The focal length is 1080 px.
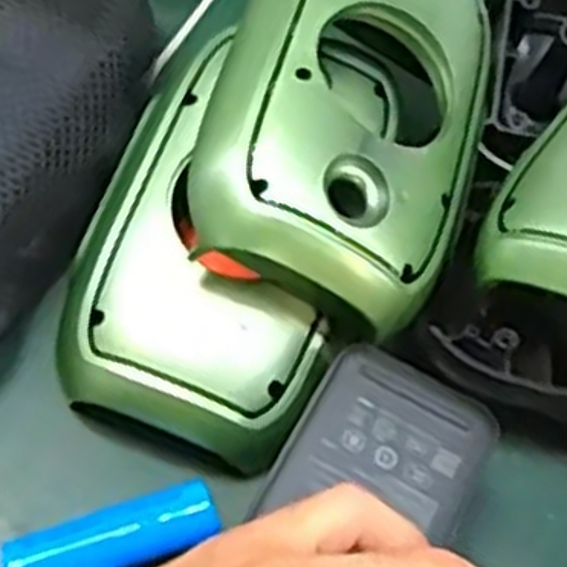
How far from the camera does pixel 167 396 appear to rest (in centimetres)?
35.3

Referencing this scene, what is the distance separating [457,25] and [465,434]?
0.485 ft

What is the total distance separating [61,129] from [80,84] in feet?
0.063

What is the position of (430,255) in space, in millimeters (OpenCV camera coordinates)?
(47, -9, 350)

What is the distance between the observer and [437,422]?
331 millimetres

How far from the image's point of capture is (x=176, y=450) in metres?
0.362

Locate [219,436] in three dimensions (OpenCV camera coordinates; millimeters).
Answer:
(-21, 49, 353)

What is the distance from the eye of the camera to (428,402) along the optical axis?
13.14 inches

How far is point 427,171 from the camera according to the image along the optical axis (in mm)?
355

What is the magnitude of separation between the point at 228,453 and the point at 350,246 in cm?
7.8

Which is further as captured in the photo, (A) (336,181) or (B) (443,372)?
(B) (443,372)

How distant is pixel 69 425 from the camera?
0.365 m

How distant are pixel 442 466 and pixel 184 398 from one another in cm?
8.5

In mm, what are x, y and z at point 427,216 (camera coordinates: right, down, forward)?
(46, -22, 349)

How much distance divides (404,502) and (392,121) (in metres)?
0.141

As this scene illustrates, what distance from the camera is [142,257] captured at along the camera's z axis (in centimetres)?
35.8

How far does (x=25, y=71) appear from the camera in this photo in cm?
36.9

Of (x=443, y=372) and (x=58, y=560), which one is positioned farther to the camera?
(x=443, y=372)

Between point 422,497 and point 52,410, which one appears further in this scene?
point 52,410

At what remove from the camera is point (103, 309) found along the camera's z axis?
0.353m

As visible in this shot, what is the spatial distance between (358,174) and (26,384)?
13.6 centimetres
